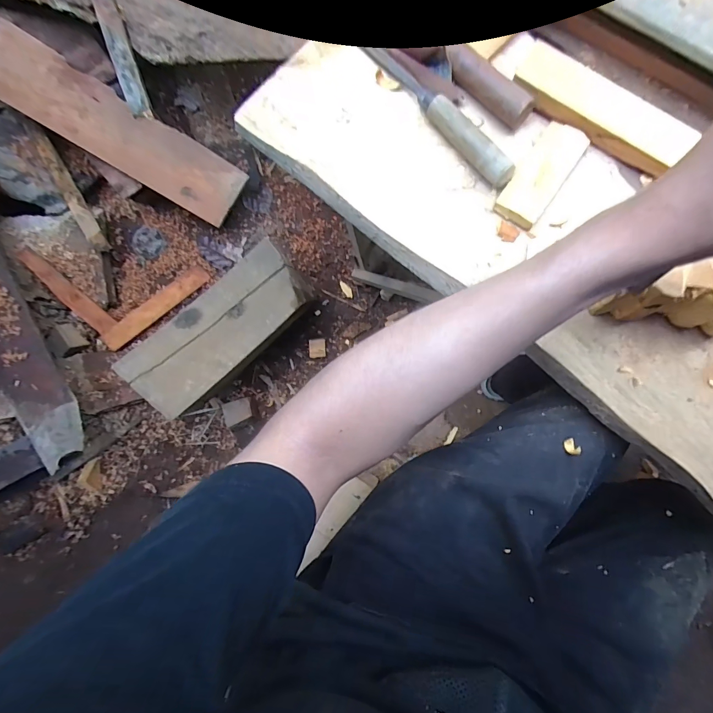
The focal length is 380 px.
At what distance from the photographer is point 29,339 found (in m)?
0.919

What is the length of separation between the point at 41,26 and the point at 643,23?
1233 millimetres

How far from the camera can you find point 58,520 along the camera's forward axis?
3.494 feet

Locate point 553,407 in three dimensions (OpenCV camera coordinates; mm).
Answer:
(237, 62, 432)

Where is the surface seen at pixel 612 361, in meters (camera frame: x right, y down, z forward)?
(0.274, 0.007, 0.382)

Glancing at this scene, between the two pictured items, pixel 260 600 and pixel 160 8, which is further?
pixel 160 8

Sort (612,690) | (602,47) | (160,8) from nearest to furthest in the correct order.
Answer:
(612,690) → (602,47) → (160,8)

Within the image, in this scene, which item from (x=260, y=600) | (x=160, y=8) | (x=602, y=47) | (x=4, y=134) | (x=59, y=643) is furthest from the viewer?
(x=4, y=134)

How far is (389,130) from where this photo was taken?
442mm

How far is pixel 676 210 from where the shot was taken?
17.2 cm

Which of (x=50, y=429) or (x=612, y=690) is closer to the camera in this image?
(x=612, y=690)

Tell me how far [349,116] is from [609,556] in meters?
0.612

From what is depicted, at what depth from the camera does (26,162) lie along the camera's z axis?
40.84 inches

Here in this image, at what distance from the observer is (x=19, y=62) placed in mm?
939

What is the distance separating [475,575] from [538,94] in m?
0.492

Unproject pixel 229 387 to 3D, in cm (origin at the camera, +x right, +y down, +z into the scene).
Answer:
(-32.8, 8.9, 106.4)

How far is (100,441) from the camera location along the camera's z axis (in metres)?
1.080

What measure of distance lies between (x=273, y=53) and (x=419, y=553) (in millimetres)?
919

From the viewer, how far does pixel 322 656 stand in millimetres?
336

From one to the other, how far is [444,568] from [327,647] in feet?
0.415

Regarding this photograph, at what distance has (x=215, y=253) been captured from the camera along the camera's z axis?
111.4 cm

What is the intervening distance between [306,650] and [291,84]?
23.04 inches

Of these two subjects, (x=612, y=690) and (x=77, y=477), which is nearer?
(x=612, y=690)
